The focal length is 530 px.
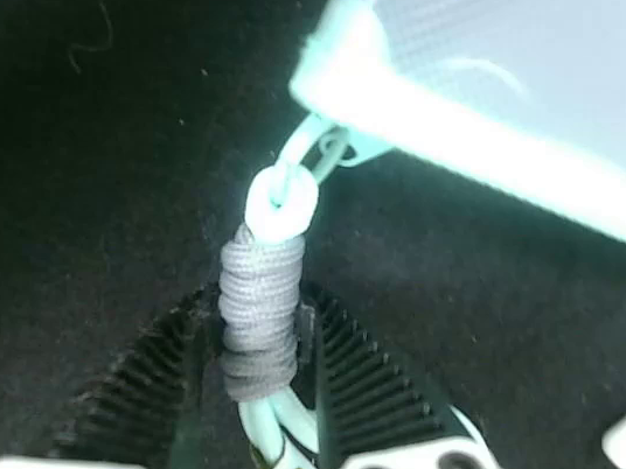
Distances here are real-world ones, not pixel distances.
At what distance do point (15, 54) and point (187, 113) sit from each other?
0.119 ft

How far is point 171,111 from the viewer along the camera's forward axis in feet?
0.367

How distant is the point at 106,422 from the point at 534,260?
10.2 centimetres

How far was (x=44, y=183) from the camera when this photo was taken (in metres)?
0.117

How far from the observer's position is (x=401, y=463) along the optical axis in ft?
0.254

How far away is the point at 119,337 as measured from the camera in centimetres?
13.3

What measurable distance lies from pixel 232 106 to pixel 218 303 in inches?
1.69

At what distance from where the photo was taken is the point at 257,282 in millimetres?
113

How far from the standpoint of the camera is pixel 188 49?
4.21 inches

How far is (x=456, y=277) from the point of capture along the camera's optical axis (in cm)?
13.3

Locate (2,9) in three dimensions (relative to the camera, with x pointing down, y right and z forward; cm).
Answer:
(-4.5, -6.2, 10.3)

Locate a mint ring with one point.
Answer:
[280, 200]

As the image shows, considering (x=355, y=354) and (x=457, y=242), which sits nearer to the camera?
(x=355, y=354)

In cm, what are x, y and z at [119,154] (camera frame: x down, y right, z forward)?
(-1.8, -4.2, 11.5)

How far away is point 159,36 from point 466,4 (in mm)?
62

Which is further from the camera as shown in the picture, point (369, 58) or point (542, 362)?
point (542, 362)

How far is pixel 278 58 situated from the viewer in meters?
0.109
